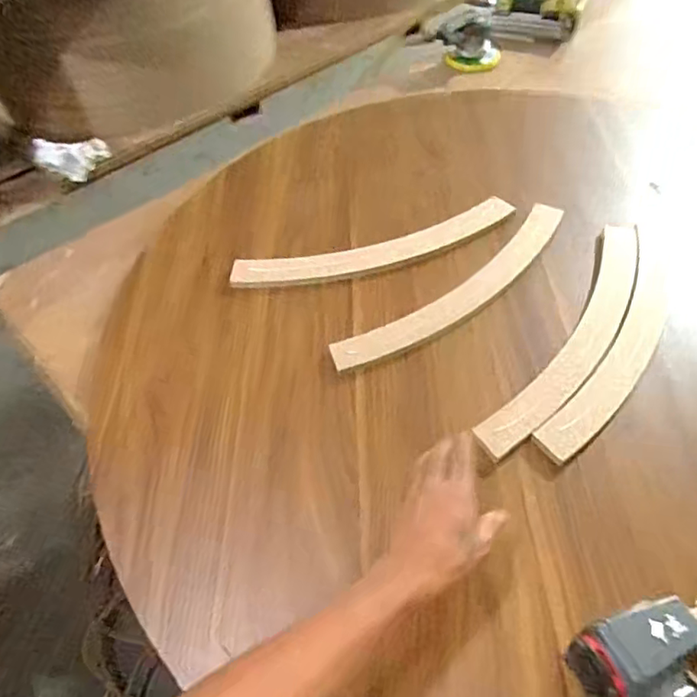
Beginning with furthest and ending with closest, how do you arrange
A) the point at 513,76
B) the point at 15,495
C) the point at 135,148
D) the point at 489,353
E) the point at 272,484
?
the point at 135,148 > the point at 15,495 > the point at 513,76 > the point at 489,353 > the point at 272,484

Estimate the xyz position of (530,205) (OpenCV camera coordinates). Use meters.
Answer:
(0.288, -0.227, 0.911)

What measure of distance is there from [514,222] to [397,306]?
24.2 centimetres

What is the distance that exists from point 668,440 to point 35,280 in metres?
0.921

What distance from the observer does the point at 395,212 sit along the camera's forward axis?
96.8cm

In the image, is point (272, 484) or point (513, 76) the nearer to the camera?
point (272, 484)

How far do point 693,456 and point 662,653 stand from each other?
26.2cm

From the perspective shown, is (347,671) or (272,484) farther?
(272,484)

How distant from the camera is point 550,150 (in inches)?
38.91

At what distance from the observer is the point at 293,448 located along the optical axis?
0.687m

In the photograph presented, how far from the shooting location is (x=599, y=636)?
484 millimetres

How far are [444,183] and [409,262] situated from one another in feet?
0.737

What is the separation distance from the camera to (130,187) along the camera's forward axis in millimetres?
2160

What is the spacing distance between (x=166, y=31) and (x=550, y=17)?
1.489 metres

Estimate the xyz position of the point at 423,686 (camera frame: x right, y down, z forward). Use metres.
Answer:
(0.068, 0.306, 0.518)

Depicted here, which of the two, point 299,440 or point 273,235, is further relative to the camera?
point 273,235

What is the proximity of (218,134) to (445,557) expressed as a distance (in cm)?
215.6

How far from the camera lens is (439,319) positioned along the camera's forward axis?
0.787m

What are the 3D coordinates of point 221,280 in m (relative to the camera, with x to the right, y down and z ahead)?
(-0.192, -0.103, 0.866)

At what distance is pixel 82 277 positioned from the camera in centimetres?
92.6

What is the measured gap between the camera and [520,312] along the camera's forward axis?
796mm

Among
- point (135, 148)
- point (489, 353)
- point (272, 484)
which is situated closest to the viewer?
point (272, 484)

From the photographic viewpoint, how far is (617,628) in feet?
1.597
